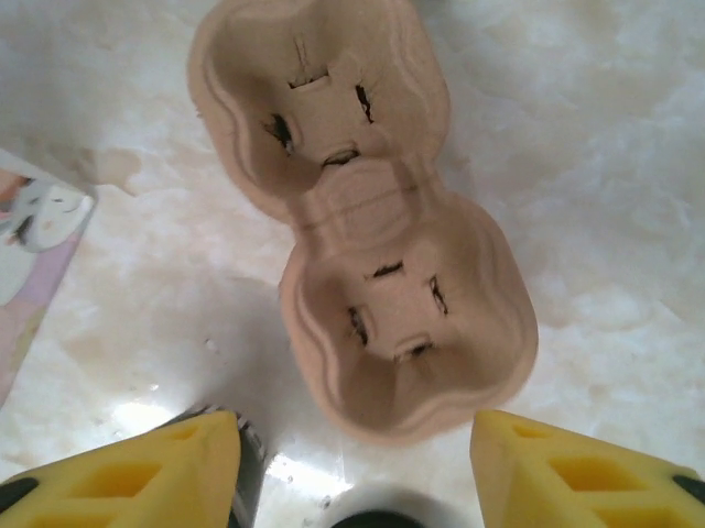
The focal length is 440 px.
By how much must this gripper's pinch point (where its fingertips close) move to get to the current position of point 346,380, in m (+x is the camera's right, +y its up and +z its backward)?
(-0.004, -0.016, -0.106)

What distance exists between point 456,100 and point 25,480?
0.897 ft

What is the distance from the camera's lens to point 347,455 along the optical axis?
26.8cm

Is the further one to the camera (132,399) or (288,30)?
(132,399)

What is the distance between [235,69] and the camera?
20.2 cm

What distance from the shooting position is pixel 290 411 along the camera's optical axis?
26.8 centimetres

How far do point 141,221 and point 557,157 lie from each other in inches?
10.40

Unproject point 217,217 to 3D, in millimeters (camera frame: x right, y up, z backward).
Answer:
(-84, 32, -270)

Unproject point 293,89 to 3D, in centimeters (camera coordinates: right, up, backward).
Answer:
(-3.2, 9.6, -23.1)

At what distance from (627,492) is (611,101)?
0.282 metres

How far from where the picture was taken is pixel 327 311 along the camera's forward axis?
0.205 m

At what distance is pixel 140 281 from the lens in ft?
0.883

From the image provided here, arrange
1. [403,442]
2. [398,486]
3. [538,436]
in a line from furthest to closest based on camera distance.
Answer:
[398,486] > [403,442] > [538,436]

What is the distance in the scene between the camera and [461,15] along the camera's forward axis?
271 millimetres

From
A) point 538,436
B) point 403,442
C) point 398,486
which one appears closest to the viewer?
point 538,436

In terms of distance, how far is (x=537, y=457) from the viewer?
69 millimetres

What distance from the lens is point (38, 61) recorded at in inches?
10.65

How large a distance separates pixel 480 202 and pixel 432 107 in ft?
0.297

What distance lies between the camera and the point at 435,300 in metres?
0.230

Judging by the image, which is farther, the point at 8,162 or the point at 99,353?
the point at 99,353

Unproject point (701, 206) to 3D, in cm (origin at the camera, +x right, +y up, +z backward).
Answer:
(22.0, 4.0, -27.1)

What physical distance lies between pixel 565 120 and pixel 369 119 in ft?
0.428

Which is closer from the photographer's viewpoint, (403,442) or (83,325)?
(403,442)

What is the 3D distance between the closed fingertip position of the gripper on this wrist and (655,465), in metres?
0.054

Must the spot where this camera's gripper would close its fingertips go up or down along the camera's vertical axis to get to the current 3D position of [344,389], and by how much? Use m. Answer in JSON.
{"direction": "down", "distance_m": 0.019}

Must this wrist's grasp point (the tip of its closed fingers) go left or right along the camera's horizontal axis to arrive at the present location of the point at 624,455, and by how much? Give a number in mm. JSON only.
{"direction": "right", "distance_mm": 43}

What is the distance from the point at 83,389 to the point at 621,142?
1.223 ft
